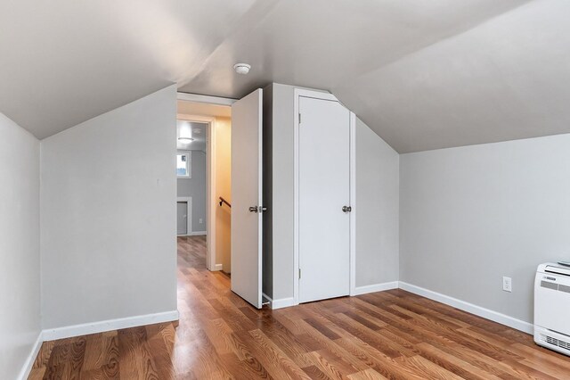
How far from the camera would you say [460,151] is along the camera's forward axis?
3271mm

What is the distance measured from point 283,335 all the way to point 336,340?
1.29ft

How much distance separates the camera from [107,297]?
8.97 feet

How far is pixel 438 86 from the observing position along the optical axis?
276cm

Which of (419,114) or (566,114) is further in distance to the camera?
(419,114)

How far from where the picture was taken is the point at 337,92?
11.5 ft

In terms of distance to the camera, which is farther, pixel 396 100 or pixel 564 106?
pixel 396 100

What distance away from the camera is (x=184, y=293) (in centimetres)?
377

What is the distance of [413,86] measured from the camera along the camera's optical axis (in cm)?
290

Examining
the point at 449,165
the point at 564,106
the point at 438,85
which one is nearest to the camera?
the point at 564,106

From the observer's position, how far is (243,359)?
2.30m

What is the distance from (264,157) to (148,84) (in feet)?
4.39

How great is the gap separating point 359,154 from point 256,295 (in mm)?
1798

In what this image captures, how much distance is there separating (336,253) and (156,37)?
2.67 meters

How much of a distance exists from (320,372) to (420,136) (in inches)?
94.0

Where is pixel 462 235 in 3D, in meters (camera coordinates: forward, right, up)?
(3.26, 1.65, -0.42)

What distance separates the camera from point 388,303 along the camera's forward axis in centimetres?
344

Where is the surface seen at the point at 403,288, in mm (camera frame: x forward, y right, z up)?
(3928, 1317, -1098)

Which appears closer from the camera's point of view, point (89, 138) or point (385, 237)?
point (89, 138)

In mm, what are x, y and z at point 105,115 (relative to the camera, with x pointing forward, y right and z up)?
(2746, -1400, 580)

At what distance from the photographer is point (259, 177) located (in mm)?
3240

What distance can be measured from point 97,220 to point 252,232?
1.32m

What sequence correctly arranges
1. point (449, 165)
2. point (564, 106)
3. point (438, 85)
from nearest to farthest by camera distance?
point (564, 106) → point (438, 85) → point (449, 165)
